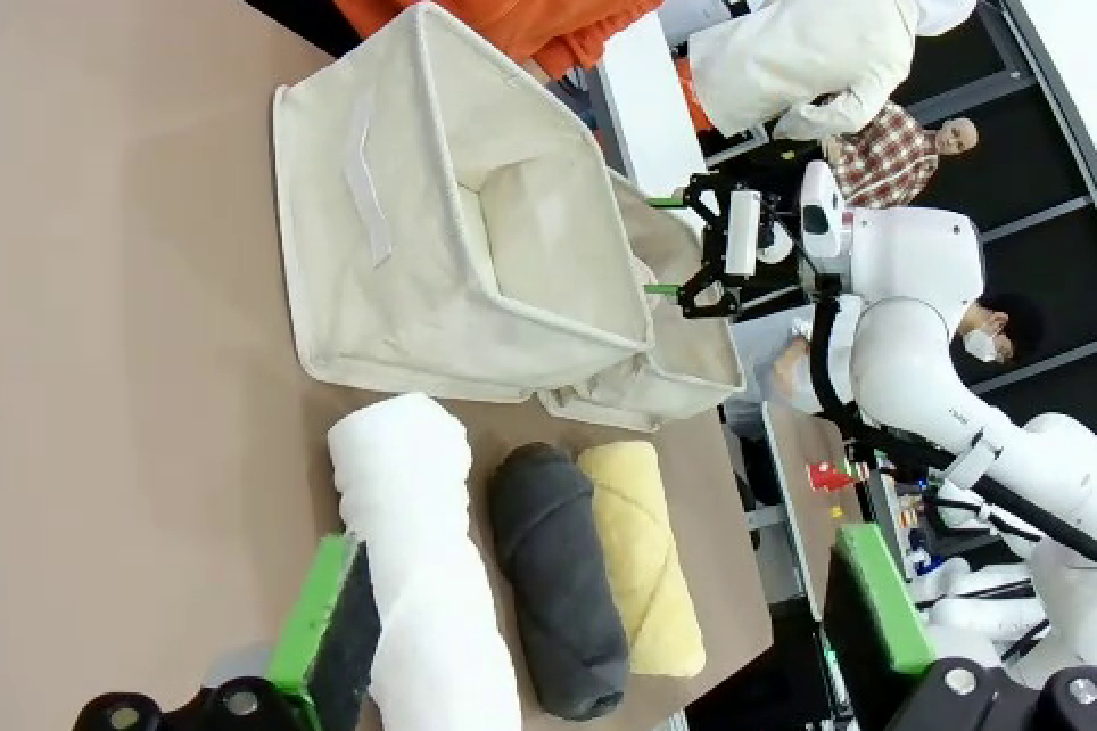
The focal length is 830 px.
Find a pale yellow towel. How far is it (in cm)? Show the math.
Position in the image: (642, 549)
Edge pixels: (614, 443), (671, 678)
Apparent span = sqrt((671 - 614)^2 + (678 - 443)^2) = 242 px
Actual span: about 22.1 cm
Distance from the camera = focal length * actual span / apparent span = 830 * 22.1 / 242 = 75.8 cm
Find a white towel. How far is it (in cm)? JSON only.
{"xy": [422, 593], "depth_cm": 43.0}
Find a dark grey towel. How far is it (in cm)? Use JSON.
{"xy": [558, 575], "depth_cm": 58.2}
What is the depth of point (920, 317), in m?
0.730
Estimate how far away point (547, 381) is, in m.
0.649
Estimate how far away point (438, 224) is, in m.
0.461
